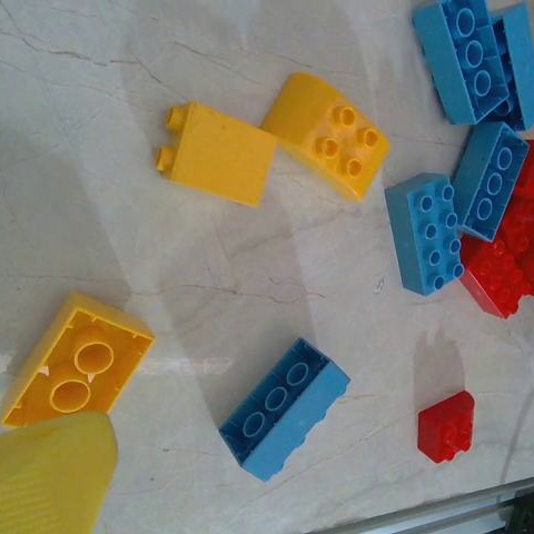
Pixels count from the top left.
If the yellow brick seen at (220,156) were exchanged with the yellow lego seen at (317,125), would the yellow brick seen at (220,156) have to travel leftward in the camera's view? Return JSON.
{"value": "no"}
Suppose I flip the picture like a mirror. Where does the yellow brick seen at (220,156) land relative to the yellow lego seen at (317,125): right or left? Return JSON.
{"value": "right"}
